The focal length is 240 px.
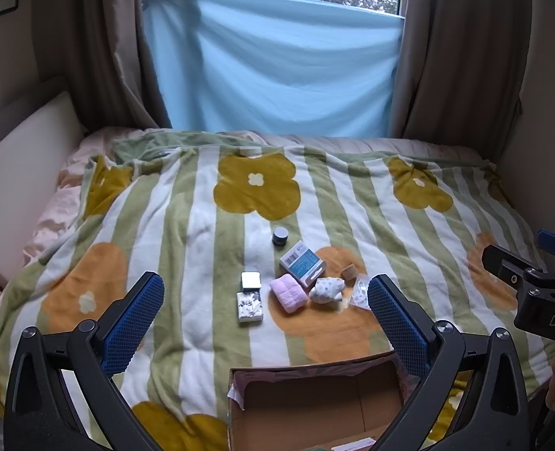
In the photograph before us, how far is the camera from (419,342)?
0.068 metres

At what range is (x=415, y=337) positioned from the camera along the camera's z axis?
71 millimetres

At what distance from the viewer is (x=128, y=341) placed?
7.2cm

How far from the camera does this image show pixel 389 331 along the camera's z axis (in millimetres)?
90

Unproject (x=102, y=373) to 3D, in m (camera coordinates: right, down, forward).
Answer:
(-0.049, 0.043, 0.046)

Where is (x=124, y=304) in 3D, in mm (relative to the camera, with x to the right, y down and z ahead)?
(-60, 32, 78)

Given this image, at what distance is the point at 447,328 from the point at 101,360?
0.122 m

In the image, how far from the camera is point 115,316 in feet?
0.235

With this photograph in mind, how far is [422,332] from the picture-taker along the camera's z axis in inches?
2.74

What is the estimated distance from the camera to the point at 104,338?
60mm

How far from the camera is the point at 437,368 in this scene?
0.052 meters

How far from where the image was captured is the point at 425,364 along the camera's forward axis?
6.2cm

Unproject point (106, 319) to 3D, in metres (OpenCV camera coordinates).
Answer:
(-0.063, 0.036, 0.069)
